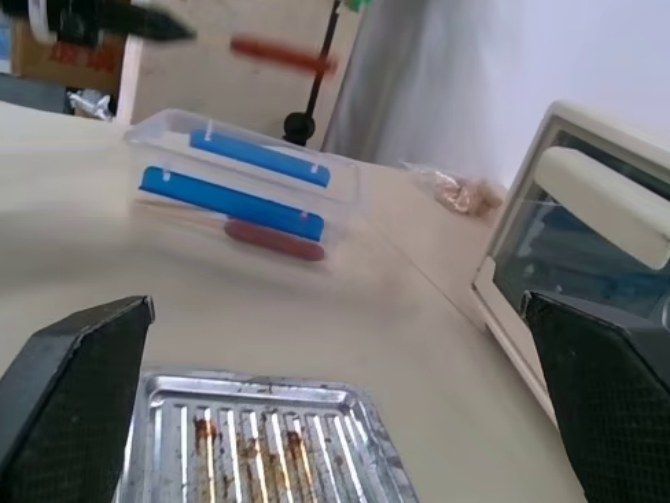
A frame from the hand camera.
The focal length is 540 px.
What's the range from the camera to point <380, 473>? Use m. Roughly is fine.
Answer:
0.28 m.
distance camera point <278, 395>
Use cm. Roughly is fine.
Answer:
31 cm.
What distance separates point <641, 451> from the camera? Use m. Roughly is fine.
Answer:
0.07 m.
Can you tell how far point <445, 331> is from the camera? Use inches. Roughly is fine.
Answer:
18 in.
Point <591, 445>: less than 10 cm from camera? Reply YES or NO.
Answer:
YES.
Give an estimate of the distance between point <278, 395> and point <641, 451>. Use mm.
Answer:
260 mm.
